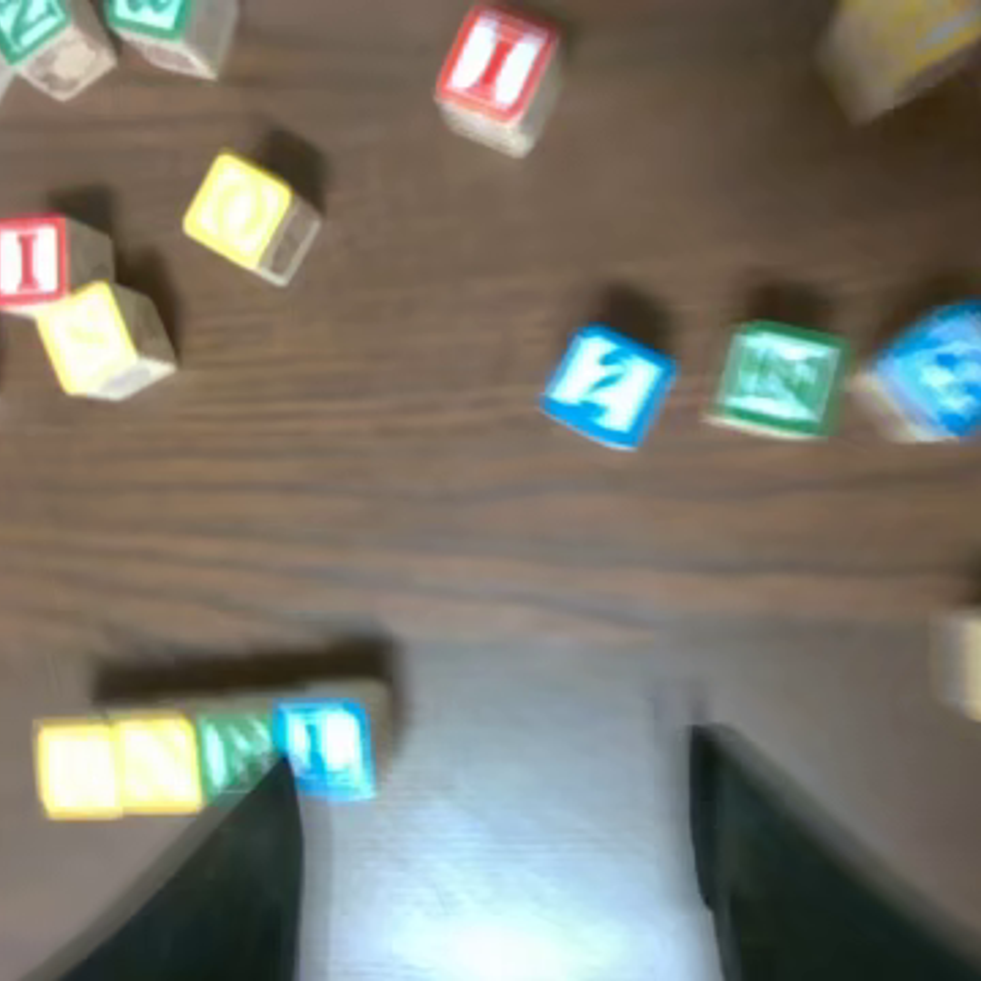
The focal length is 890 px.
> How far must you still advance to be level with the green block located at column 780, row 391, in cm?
18.0
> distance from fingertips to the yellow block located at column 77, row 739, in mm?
255
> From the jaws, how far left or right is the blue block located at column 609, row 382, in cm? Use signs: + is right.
+4.1
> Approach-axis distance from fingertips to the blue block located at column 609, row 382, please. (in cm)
18.8
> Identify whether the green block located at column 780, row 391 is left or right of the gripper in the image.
right
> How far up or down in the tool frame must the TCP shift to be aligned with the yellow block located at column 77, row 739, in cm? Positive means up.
-13.5
